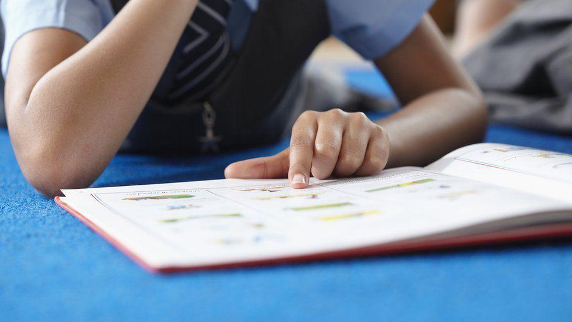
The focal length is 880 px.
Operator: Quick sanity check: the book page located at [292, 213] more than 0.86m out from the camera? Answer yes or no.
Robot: No
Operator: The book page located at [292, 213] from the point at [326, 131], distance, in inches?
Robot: Around 4.3in.
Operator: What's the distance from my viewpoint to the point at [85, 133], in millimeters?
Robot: Somewhere near 679mm.
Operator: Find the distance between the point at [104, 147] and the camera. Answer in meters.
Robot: Looks like 0.695m.
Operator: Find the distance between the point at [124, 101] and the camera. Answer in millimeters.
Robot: 701mm, roughly.
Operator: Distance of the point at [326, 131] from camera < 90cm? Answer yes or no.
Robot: Yes
